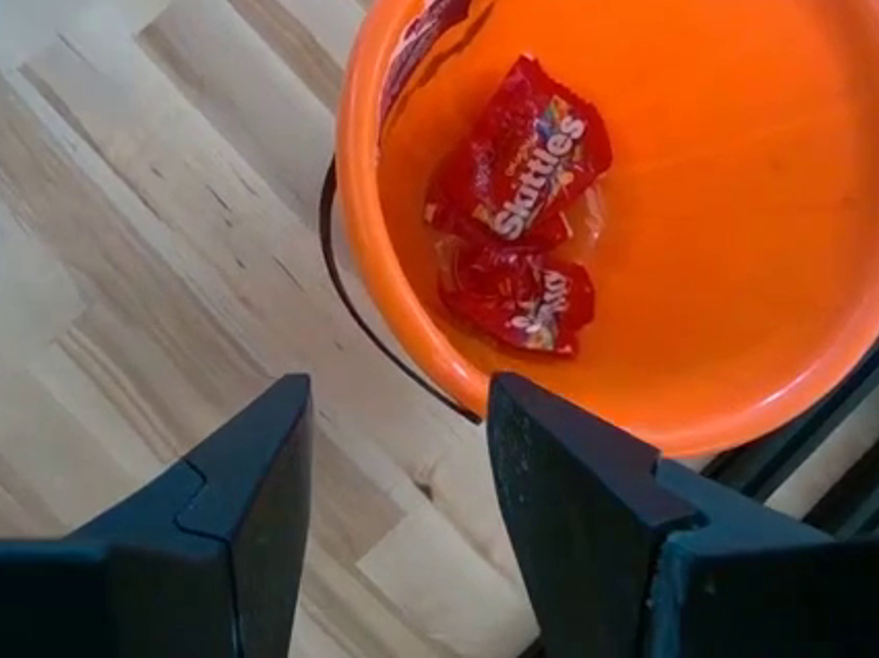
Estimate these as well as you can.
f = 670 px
Prompt: on the wrist cam picture how far up or down is the orange plastic bucket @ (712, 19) from where the fingers aim
[centimeters]
Response: up: 6.1 cm

Prompt: on the wrist cam picture how far up or down is the red packet @ (532, 154) from where the fingers aim
[centimeters]
Response: up: 0.8 cm

Prompt: Is the orange plastic bucket leftward or rightward of the gripper?
Response: right

Prompt: Which direction and how far sideways to align the fingertips with the red packet @ (532, 154)? [centimeters]
Response: right: 6.9 cm

